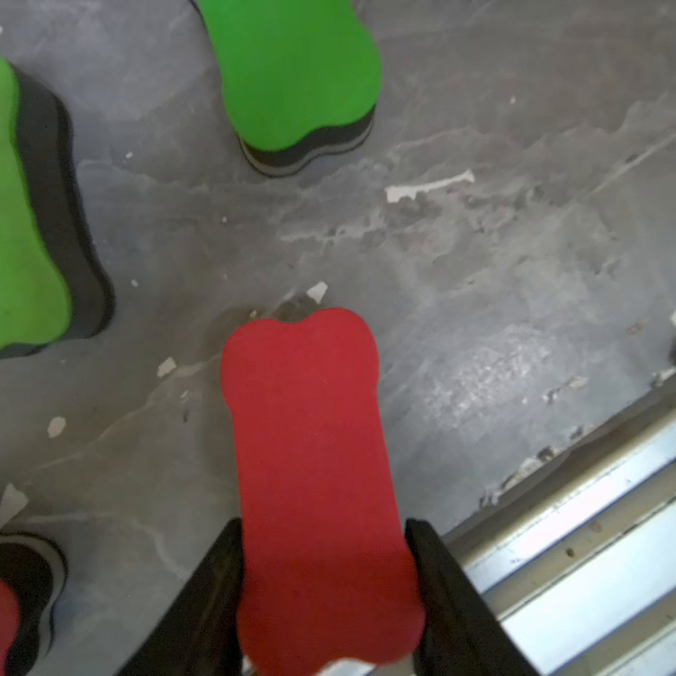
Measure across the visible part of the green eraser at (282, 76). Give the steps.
True span ~ 3.9 cm
Opposite edges: (223, 92), (377, 51)
Apparent span = sqrt((377 - 223)**2 + (92 - 51)**2) = 159 px
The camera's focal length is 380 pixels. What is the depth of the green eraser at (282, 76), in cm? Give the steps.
Depth = focal length * true span / apparent span = 380 * 3.9 / 159 = 9.3 cm
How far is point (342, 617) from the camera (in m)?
0.083
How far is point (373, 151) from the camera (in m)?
0.113
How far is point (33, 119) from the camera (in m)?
0.096
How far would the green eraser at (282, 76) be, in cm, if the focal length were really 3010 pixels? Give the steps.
Depth = focal length * true span / apparent span = 3010 * 3.9 / 159 = 73.8 cm
